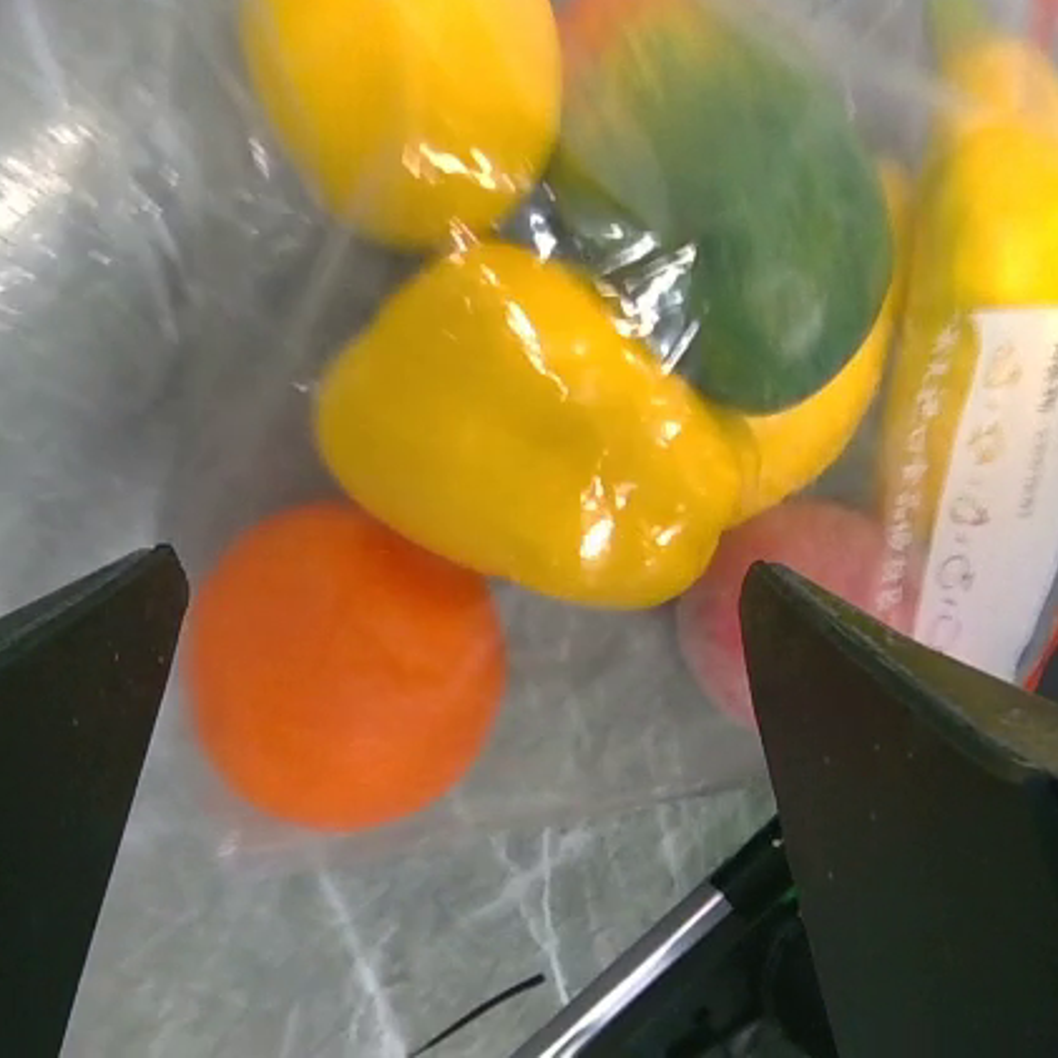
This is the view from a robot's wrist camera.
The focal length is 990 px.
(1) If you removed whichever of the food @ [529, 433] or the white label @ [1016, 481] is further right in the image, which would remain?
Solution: the food
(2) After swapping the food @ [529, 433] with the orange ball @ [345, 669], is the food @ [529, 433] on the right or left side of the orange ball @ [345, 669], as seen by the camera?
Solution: left
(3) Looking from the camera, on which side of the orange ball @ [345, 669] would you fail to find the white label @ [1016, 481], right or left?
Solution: left
